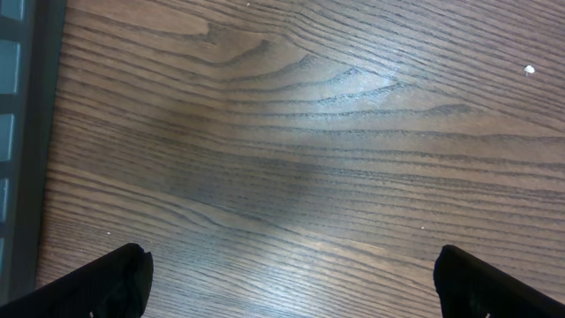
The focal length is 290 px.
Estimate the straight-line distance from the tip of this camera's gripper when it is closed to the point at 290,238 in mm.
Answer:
124

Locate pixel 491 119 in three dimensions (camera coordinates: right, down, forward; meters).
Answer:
(0.147, -0.029, 0.201)

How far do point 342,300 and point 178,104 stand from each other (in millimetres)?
195

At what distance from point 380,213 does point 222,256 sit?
0.404 feet

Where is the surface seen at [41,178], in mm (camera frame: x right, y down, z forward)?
(-167, 13, 196)

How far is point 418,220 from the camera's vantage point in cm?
21.6

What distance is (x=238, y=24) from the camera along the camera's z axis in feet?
0.610

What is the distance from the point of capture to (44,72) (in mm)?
172

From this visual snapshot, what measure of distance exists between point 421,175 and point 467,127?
0.046m

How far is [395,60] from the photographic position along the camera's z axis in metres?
0.192

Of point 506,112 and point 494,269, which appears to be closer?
point 494,269

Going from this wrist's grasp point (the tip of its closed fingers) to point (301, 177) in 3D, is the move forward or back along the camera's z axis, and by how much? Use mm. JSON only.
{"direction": "forward", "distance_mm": 112}

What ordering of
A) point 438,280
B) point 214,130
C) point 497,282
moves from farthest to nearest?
point 214,130
point 438,280
point 497,282

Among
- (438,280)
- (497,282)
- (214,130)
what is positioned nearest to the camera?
(497,282)

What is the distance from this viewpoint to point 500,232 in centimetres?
21.9

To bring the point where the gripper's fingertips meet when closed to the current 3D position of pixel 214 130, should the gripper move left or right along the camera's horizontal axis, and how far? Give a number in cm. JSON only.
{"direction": "left", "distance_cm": 4.6}

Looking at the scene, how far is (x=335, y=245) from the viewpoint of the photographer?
0.717ft

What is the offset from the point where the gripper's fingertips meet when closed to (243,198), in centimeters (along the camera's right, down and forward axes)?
(-2.8, -0.6, 11.4)

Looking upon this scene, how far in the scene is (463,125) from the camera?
0.202 m

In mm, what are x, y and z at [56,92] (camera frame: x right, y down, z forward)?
(-153, -46, 192)

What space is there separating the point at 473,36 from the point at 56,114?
288mm

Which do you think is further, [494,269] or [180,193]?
[180,193]

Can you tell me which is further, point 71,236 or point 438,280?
point 71,236

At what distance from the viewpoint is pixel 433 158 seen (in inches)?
8.12

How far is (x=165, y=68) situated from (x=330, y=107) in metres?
0.114

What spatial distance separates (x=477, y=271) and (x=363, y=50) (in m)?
0.155

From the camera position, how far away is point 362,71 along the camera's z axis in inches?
7.61
